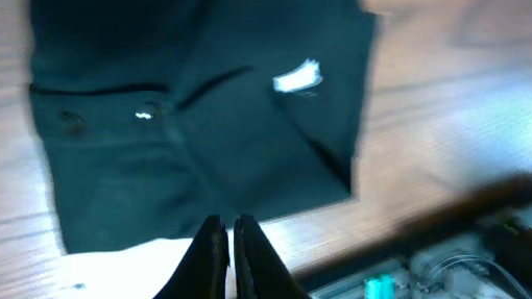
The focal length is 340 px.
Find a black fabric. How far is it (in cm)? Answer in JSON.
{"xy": [167, 39], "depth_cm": 22.5}
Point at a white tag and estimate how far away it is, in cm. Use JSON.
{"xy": [304, 78], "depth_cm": 26.3}
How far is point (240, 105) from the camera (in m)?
0.254
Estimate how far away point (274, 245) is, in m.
0.281
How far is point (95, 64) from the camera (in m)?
0.216
